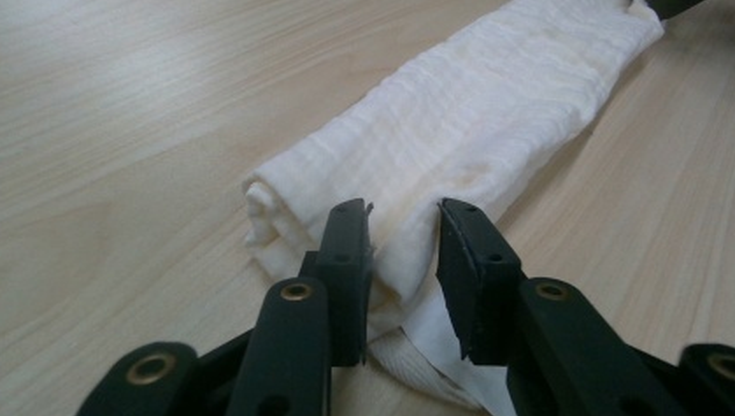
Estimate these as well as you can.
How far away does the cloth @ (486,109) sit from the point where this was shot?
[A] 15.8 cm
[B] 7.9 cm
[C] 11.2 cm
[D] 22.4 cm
[A]

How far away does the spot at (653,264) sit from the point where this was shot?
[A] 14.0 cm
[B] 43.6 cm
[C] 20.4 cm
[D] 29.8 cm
[A]

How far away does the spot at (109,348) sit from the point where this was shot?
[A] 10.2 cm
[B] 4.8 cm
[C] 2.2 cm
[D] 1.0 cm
[A]

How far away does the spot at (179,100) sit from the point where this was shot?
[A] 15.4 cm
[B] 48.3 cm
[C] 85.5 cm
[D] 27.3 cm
[A]

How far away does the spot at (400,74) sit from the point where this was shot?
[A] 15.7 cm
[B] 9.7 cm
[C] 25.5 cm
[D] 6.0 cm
[A]

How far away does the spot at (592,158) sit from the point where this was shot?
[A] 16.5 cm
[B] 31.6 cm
[A]

